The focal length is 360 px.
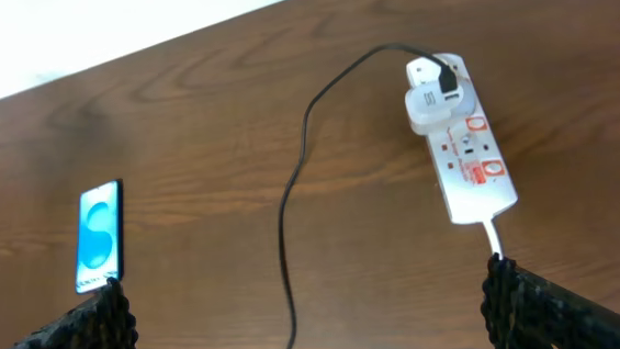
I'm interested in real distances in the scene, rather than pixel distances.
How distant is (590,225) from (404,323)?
20.1cm

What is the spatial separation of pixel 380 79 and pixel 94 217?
1.506 feet

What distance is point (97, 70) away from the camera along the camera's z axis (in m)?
0.66

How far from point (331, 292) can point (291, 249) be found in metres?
0.07

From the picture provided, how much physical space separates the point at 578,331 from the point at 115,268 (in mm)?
525

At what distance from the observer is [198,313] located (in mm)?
425

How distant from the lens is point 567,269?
1.117 feet

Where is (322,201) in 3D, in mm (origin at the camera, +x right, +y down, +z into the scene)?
(14, 33, 435)

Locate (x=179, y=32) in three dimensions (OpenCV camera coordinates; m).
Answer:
(-0.232, -0.252, 0.620)

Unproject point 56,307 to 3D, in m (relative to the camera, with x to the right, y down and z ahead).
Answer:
(-0.360, 0.189, 0.486)

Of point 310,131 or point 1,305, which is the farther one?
point 1,305

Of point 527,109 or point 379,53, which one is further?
point 379,53

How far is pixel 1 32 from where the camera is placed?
22.65 inches

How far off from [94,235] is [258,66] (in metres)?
0.35

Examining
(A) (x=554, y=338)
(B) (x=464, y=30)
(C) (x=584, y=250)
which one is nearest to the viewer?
(A) (x=554, y=338)

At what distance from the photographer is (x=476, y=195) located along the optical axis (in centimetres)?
36.2

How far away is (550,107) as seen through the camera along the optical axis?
0.40m

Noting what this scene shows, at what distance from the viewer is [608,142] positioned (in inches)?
14.66

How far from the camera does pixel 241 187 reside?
474mm

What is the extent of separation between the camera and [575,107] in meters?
0.39

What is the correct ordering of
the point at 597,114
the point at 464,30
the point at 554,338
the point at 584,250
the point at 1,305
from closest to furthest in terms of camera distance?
the point at 554,338
the point at 584,250
the point at 597,114
the point at 464,30
the point at 1,305

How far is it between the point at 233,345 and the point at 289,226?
149 millimetres

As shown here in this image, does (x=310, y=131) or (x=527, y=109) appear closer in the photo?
(x=527, y=109)
